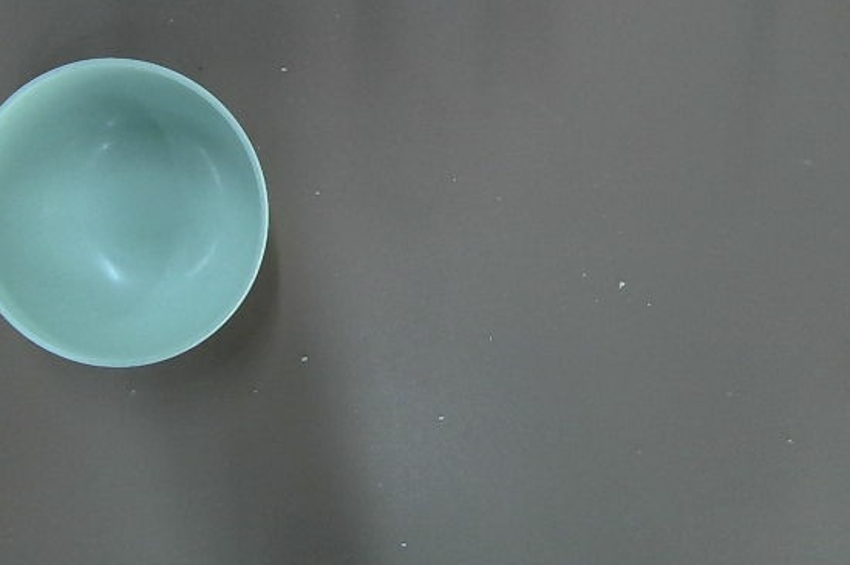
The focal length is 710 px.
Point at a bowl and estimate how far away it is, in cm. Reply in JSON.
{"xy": [116, 210], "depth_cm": 36.1}
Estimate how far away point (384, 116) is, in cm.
36.1
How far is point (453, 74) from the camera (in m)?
0.36
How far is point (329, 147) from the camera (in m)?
0.36
